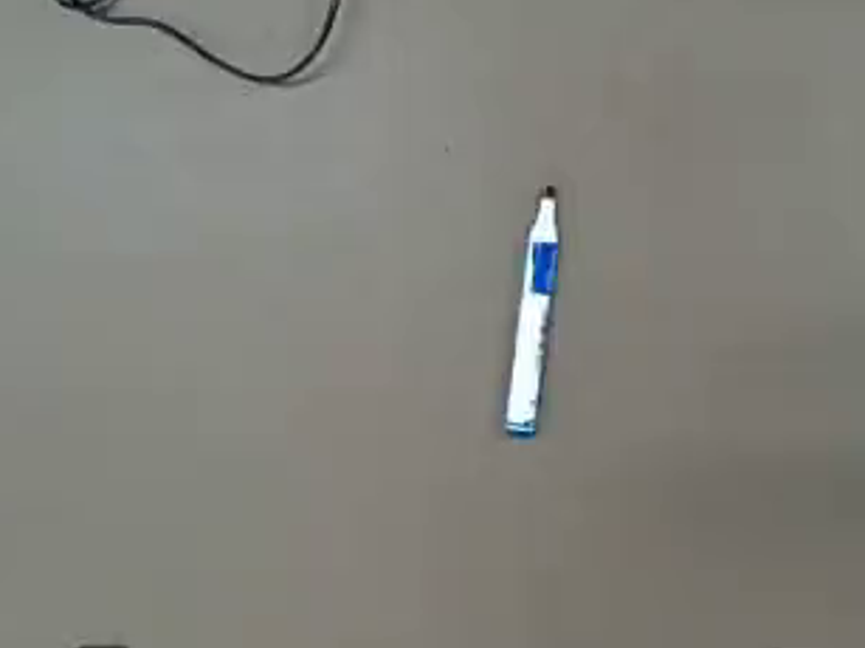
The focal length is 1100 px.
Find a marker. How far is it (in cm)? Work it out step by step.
Pixel: (528, 319)
Endpoints: (519, 437), (551, 186)
Size in pixels = √((551 - 519)² + (437 - 186)²) = 253 px
True size ≈ 13.8 cm
Depth = focal length · true size / size in pixels = 1100 · 13.8 / 253 = 60.0 cm
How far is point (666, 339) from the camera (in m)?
0.602
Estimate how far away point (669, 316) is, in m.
0.601
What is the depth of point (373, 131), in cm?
59.9
